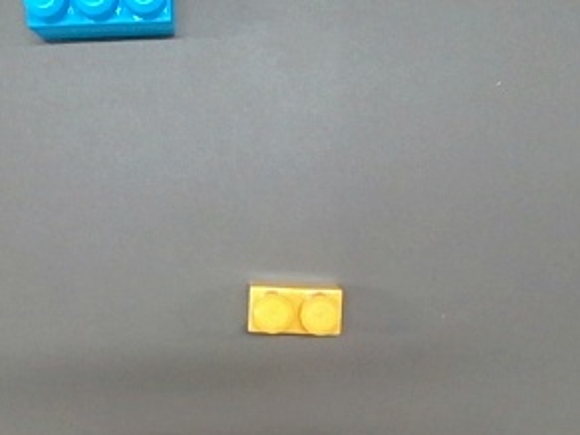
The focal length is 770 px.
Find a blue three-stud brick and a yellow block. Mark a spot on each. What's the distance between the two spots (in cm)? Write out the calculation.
Blue three-stud brick: pixel (84, 6), depth ≈ 48.4 cm
Yellow block: pixel (279, 310), depth ≈ 51.3 cm
Difference in the image plane ≈ 22.9 cm
Depth difference = 51.3 − 48.4 = 2.9 cm
Straight-line distance = √(difference in the image plane² + depth difference²) = √(22.9² + 2.9²) = 23.1 cm
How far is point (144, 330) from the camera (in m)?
0.56
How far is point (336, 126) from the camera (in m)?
0.54
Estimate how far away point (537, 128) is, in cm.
53.7
